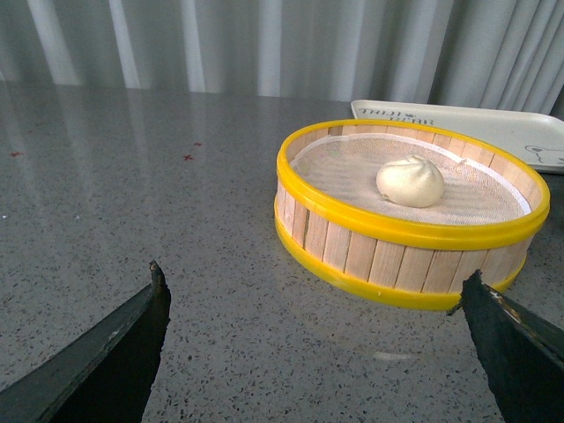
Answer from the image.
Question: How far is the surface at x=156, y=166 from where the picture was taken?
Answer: about 42.2 cm

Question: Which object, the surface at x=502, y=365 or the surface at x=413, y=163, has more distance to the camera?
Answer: the surface at x=413, y=163

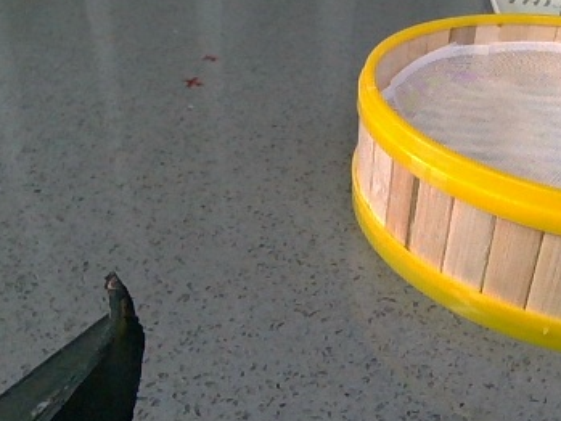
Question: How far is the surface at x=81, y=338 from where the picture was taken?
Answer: about 9.1 cm

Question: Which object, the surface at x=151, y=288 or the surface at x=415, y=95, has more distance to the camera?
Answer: the surface at x=415, y=95

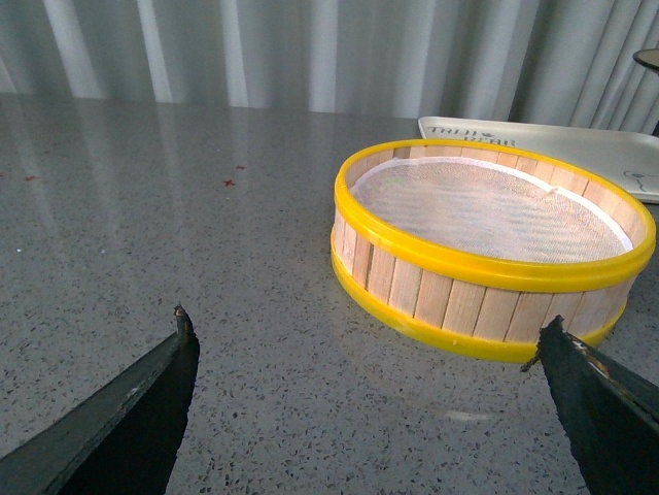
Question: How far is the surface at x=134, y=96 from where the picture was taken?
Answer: about 75.8 cm

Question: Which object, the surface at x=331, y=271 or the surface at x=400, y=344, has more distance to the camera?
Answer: the surface at x=331, y=271

